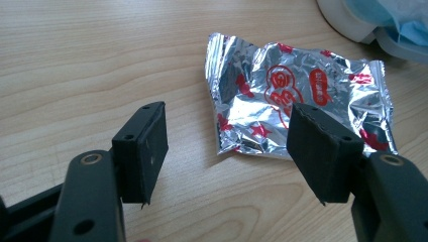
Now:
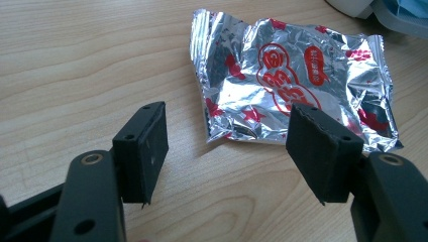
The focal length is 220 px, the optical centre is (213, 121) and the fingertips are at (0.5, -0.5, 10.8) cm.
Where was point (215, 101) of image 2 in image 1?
[226, 116]
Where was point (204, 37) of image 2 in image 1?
[218, 58]
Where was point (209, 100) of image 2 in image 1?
[220, 115]
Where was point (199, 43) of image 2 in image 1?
[213, 63]
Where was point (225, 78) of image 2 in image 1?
[235, 95]
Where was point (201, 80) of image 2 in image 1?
[214, 97]
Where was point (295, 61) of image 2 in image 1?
[300, 82]
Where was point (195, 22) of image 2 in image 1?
[210, 44]
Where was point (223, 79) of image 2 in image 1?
[234, 96]
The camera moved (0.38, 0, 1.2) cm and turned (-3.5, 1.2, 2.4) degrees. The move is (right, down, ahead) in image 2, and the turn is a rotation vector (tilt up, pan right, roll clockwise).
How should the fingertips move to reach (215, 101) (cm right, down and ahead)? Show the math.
Same point in image 1: (226, 116)
Lens distortion: small
Corrected for the turn = (226, 116) rotated by (3.5, -1.2, -2.4) degrees = (221, 102)
Disparity in x = 221 - 215 = 6 px, too small to triangulate
Depth by eye ≈ 13.9 cm
Right of the camera = (x - centre x) × depth / focal length = (215 - 213) × 13.9 / 220 = 0.1 cm
Down from the camera = (y - centre y) × depth / focal length = (101 - 121) × 13.9 / 220 = -1.3 cm
From the fingertips = (right, down, depth) - fingertips = (0.1, -1.3, 13.9) - (0.5, -0.5, 10.8) = (-0.4, -0.8, 3.1) cm
Between the fingers? no
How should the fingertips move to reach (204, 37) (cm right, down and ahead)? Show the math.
Same point in image 1: (218, 58)
Lens distortion: small
Corrected for the turn = (218, 58) rotated by (3.5, -1.2, -2.4) degrees = (210, 43)
Disparity in x = 210 - 204 = 6 px, too small to triangulate
Depth by eye ≈ 14.0 cm
Right of the camera = (x - centre x) × depth / focal length = (204 - 213) × 14.0 / 220 = -0.6 cm
Down from the camera = (y - centre y) × depth / focal length = (37 - 121) × 14.0 / 220 = -5.3 cm
From the fingertips = (right, down, depth) - fingertips = (-0.6, -5.3, 14.0) - (0.5, -0.5, 10.8) = (-1.1, -4.8, 3.2) cm
Between the fingers? no
